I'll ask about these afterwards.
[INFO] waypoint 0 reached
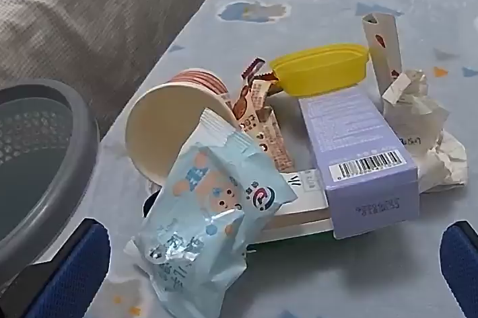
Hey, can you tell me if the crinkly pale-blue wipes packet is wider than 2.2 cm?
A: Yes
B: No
A
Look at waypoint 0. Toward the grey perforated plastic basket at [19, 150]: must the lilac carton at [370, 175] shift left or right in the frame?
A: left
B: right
A
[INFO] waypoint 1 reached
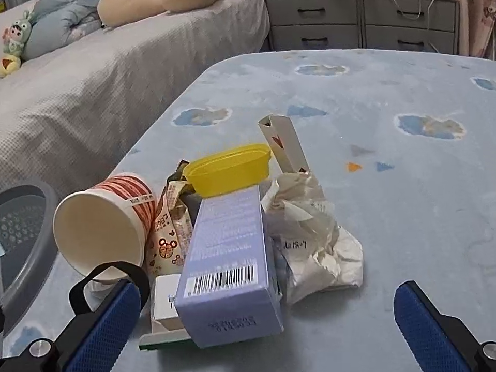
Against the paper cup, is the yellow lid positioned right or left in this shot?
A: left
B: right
B
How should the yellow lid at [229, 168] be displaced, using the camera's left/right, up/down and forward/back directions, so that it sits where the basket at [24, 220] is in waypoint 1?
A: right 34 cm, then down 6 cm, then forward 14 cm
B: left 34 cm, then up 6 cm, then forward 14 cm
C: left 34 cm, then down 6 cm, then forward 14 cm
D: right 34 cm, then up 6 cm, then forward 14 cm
C
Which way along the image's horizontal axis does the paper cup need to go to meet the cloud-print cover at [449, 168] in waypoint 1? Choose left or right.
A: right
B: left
A
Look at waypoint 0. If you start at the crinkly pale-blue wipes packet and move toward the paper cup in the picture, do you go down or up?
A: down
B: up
B
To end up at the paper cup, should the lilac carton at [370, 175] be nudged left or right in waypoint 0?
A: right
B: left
B
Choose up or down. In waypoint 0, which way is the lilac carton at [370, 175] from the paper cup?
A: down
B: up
A
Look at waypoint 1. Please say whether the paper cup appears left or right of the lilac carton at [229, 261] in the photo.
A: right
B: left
B
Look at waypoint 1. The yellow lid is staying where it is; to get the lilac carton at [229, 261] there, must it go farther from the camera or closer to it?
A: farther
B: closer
A
